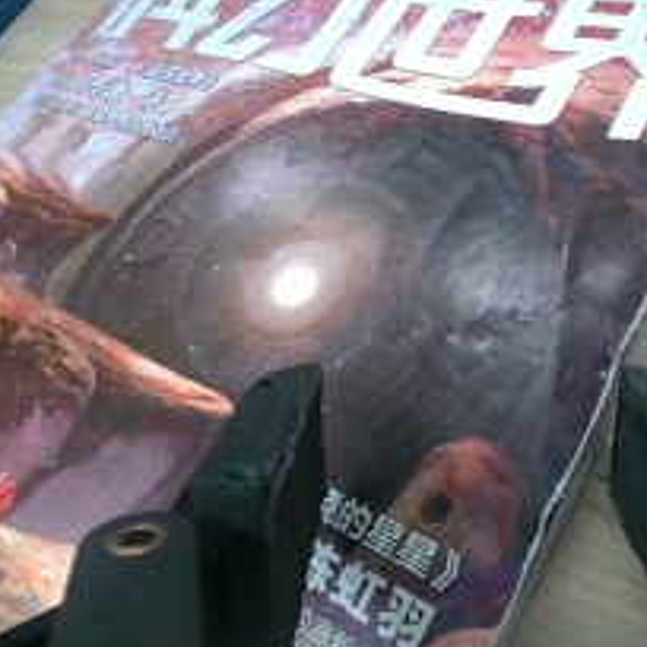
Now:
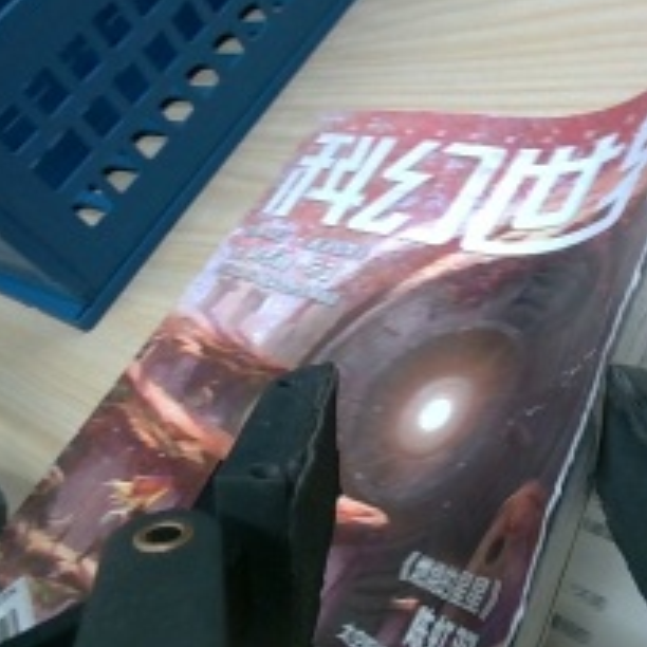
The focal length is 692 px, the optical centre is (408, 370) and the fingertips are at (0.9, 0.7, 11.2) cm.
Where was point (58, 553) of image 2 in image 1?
out of view
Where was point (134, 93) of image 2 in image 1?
out of view
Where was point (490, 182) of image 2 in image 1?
[368, 4]
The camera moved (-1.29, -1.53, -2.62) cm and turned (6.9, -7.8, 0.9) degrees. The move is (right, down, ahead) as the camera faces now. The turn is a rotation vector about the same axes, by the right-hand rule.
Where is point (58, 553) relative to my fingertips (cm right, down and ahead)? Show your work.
In image 1: out of view, so can't triangulate
Estimated depth ≈ 19.6 cm
Right of the camera = (x − centre x) × depth ÷ focal length = (58 − 408) × 19.6 ÷ 692 = -9.9 cm
Down from the camera = (y − centre y) × depth ÷ focal length = (553 − 370) × 19.6 ÷ 692 = 5.2 cm
From the fingertips = (right, down, depth) − fingertips = (-9.9, 5.2, 19.6) − (0.9, 0.7, 11.2) = (-10.8, 4.5, 8.4) cm
Between the fingers? no
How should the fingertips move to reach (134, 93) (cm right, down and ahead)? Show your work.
In image 1: out of view, so can't triangulate
Estimated depth ≈ 26.4 cm
Right of the camera = (x − centre x) × depth ÷ focal length = (134 − 408) × 26.4 ÷ 692 = -10.5 cm
Down from the camera = (y − centre y) × depth ÷ focal length = (93 − 370) × 26.4 ÷ 692 = -10.6 cm
From the fingertips = (right, down, depth) − fingertips = (-10.5, -10.6, 26.4) − (0.9, 0.7, 11.2) = (-11.4, -11.3, 15.2) cm
Between the fingers? no
